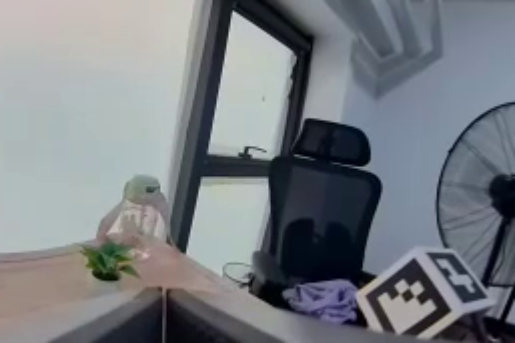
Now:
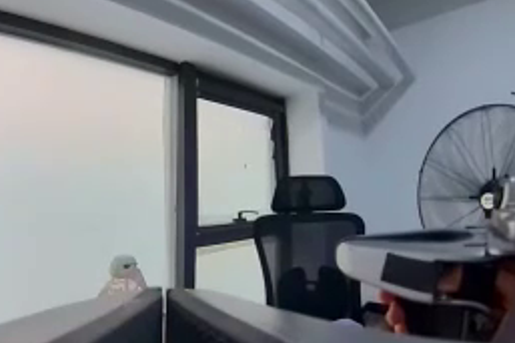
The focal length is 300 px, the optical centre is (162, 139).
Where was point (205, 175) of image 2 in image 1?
[223, 99]
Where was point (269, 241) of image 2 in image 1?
[283, 185]
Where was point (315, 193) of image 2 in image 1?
[339, 143]
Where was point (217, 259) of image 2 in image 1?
[222, 192]
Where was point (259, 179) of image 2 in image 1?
[272, 116]
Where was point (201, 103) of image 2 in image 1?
[235, 17]
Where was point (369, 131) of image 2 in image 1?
[381, 96]
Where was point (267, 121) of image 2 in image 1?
[292, 56]
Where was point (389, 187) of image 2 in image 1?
[388, 156]
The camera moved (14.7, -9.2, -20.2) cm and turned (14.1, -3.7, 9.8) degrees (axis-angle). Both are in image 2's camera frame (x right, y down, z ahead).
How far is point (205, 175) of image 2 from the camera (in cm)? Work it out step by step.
In image 1: (223, 99)
Lens distortion: small
With the camera's turn undone = (223, 99) rotated by (-14.1, 3.7, -9.8) degrees = (242, 161)
Shift in x = 242 − 205 = 37 px
Pixels from centre = 242 − 162 = 80 px
Depth = (focal length × move right − pixels from centre × move ahead) ÷ shift = (300 × 14.7 − 80 × (-20.2)) ÷ 37 = (4410 − (-1616)) ÷ 37 = 6026 ÷ 37 = 162.9 cm
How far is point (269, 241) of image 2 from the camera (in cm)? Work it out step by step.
In image 1: (283, 185)
Lens distortion: too large to triangulate
Estimated depth ≈ 128.6 cm
